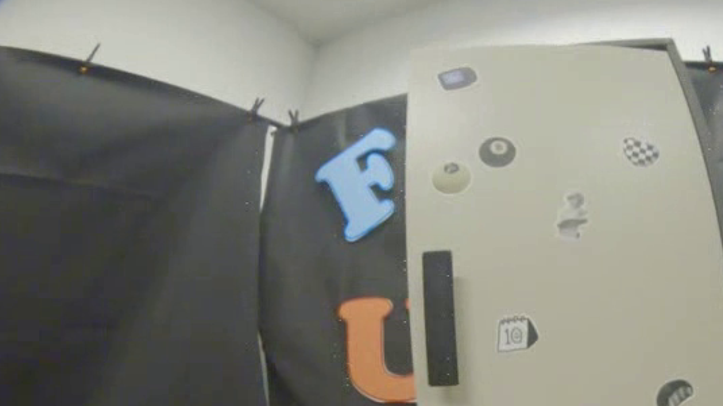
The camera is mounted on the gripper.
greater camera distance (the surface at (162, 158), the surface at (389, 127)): The surface at (389, 127).
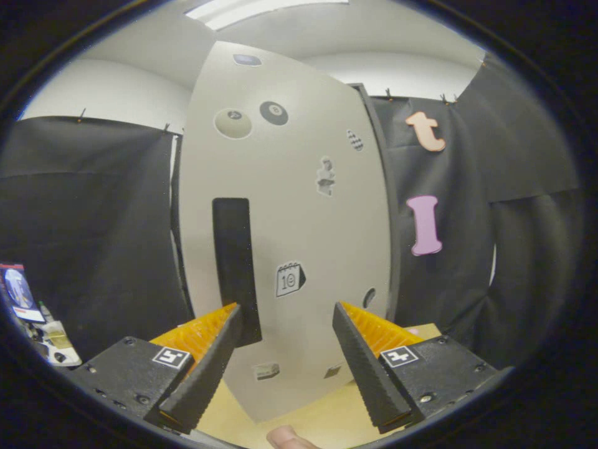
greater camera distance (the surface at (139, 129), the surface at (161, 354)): The surface at (139, 129).
